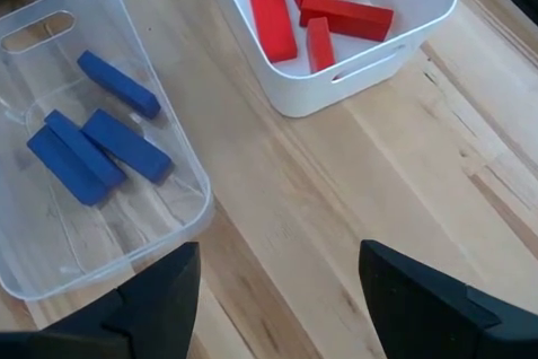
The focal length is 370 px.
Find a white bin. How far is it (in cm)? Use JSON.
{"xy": [301, 92], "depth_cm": 25.8}
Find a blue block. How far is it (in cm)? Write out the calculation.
Pixel: (118, 84)
Opposite edges: (80, 57), (158, 112)
Span in pixels = sqrt((158 - 80)^2 + (112 - 57)^2) = 95 px
Real span ≈ 8.1 cm
Distance from the camera = focal length * real span / span in pixels = 370 * 8.1 / 95 = 31.5 cm
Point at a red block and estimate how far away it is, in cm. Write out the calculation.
Pixel: (356, 20)
Opposite edges: (302, 10), (389, 26)
Span in pixels = sqrt((389 - 302)^2 + (26 - 10)^2) = 88 px
Real span ≈ 7.4 cm
Distance from the camera = focal length * real span / span in pixels = 370 * 7.4 / 88 = 31.1 cm
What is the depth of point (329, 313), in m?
0.280
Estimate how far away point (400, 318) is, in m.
0.082
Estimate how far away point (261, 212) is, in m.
0.300
